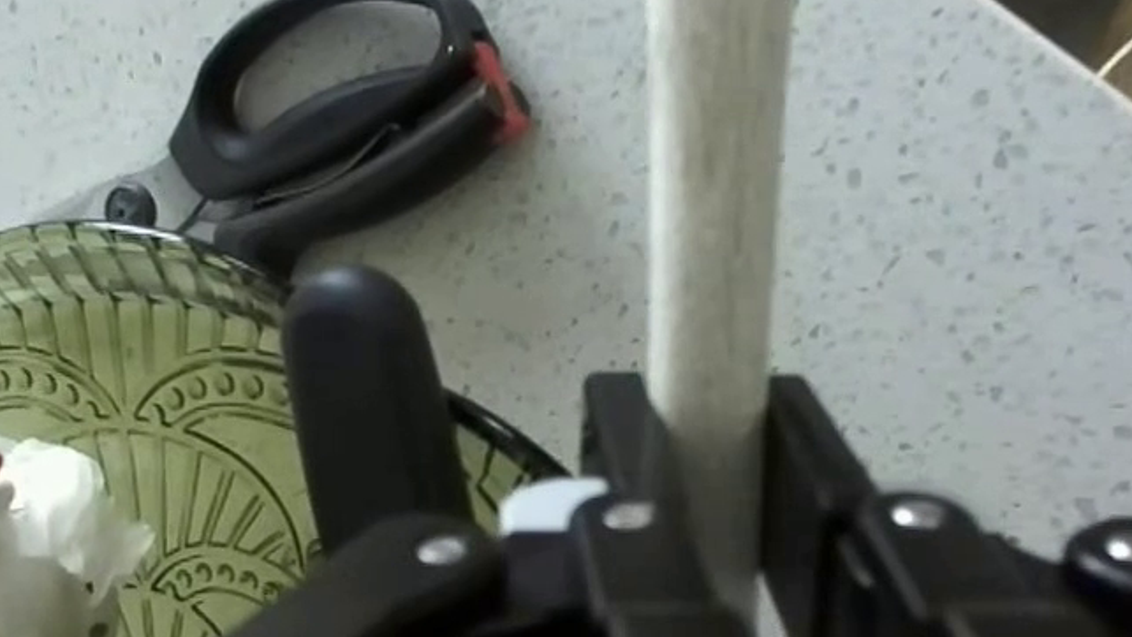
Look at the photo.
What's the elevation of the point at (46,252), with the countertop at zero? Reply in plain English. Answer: It's 11.5 centimeters up.
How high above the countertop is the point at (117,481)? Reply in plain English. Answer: Its height is 11.4 centimeters.
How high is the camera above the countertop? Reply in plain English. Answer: The camera is at 32.1 centimeters.
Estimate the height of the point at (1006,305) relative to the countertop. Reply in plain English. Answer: It's 0.0 centimeters up.
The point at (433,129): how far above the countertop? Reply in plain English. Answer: Its height is 2.3 centimeters.
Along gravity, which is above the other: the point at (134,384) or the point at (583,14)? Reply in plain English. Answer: The point at (134,384) is higher.
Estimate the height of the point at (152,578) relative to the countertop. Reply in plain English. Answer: Its height is 11.3 centimeters.
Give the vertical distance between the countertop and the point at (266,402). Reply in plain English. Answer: Its height is 10.8 centimeters.
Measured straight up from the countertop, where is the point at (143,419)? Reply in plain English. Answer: Its height is 10.9 centimeters.
